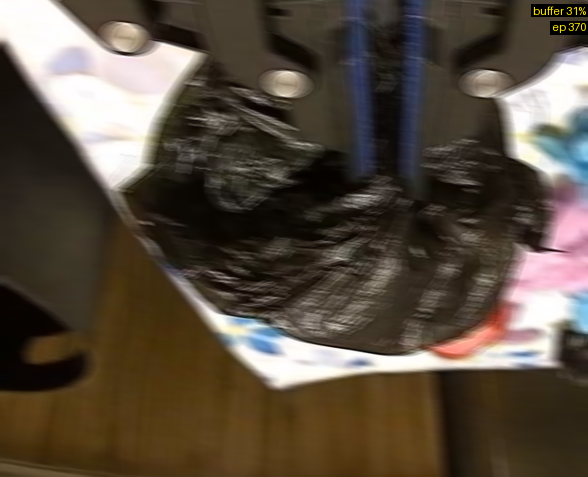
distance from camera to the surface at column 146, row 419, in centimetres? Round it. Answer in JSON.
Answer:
{"estimate_cm": 81}
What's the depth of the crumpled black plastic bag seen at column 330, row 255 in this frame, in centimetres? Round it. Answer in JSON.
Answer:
{"estimate_cm": 13}
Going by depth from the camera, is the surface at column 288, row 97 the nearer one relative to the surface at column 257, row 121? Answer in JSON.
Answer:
{"estimate": true}
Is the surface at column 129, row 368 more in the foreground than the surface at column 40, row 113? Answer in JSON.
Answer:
{"estimate": false}
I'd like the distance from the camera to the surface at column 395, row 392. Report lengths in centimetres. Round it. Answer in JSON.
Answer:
{"estimate_cm": 96}
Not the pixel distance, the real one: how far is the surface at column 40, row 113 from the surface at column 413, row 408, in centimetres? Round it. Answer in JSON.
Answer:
{"estimate_cm": 88}
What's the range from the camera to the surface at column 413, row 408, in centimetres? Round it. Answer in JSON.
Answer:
{"estimate_cm": 95}
